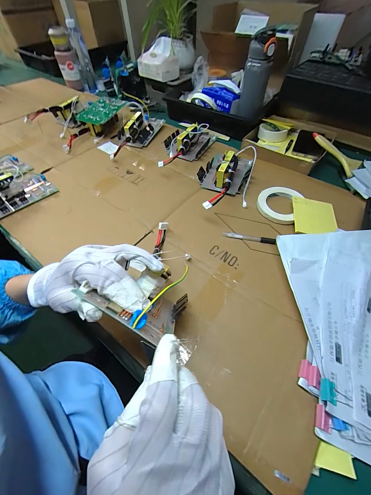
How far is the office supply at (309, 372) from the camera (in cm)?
28.3
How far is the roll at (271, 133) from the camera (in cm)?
64.8
